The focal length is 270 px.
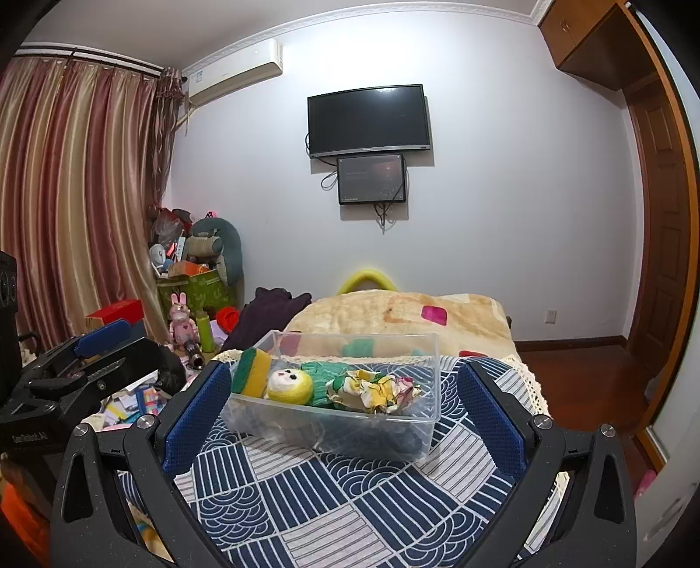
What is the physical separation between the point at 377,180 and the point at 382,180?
0.030 meters

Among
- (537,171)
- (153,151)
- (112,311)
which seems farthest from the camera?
(153,151)

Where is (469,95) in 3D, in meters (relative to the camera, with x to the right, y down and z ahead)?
(0.783, -1.203, 1.206)

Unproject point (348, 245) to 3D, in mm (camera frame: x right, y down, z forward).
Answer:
(40, -280, 1676)

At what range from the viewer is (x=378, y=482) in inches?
8.42

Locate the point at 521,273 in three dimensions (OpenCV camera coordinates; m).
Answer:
(1.126, -0.103, 1.433)

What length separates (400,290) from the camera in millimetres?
1671

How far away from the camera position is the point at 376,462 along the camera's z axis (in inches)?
9.34

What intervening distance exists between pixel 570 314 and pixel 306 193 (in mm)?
2002

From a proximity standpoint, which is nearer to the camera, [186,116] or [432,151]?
[432,151]

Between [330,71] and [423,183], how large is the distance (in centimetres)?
100.5

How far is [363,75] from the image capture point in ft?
4.376

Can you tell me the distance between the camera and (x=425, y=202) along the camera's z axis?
58.41 inches

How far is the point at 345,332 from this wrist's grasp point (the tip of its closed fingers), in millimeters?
679

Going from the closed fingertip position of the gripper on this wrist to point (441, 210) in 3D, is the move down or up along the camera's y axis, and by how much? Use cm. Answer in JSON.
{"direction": "up", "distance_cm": 50.3}

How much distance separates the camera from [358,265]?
5.570 feet

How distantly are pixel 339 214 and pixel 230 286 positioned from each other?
88.7 cm

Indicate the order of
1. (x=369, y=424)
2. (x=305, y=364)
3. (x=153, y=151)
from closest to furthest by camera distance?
(x=369, y=424)
(x=305, y=364)
(x=153, y=151)

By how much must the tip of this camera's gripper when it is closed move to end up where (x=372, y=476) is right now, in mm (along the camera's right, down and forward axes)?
(29, 149, 93)

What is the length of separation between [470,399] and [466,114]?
5.732ft

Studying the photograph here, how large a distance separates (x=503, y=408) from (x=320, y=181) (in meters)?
1.707

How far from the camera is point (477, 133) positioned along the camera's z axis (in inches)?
50.22

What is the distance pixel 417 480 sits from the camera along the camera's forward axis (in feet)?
0.684

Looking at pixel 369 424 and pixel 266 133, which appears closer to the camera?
pixel 369 424

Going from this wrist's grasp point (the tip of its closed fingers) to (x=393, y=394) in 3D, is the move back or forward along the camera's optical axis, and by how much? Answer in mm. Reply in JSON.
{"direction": "forward", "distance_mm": 98}

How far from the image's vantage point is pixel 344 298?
97.4 centimetres

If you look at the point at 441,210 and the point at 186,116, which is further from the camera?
the point at 186,116
